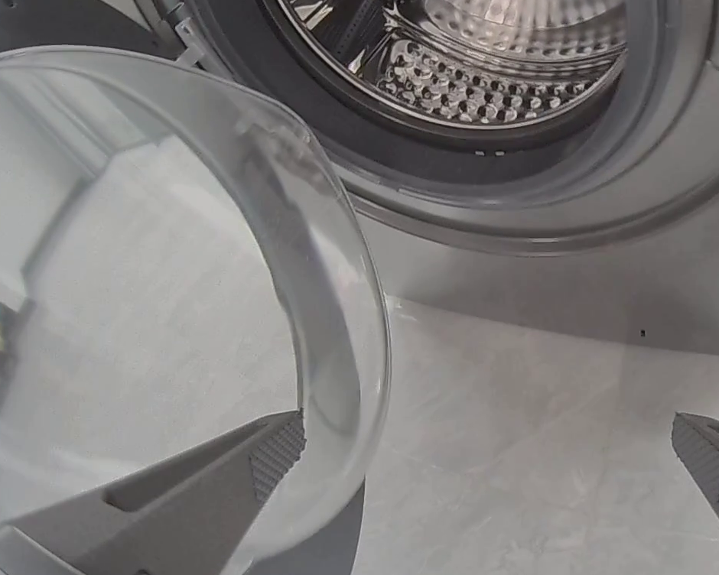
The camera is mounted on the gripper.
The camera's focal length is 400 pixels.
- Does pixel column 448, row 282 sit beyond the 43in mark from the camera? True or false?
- false
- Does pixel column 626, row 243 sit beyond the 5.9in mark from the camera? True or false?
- true
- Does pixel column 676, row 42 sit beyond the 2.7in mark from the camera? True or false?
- true
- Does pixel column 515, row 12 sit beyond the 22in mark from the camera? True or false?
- false
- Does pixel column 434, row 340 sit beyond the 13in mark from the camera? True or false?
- true
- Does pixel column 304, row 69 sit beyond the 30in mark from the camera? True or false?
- false
